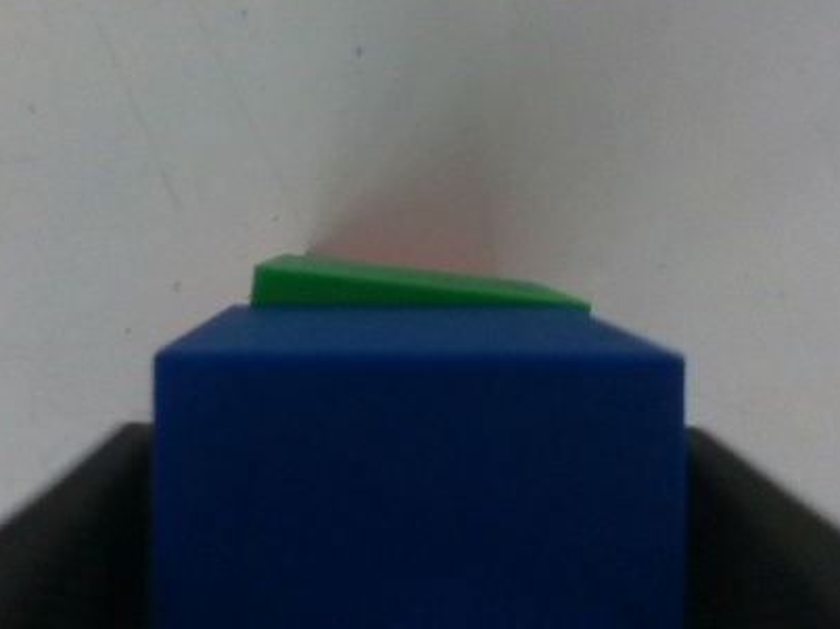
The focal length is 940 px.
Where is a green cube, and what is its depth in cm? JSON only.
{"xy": [412, 285], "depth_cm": 21.4}
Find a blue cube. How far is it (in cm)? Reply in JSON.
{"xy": [416, 485], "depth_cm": 10.6}
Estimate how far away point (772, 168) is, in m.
0.237
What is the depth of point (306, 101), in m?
0.233
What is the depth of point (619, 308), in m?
0.235
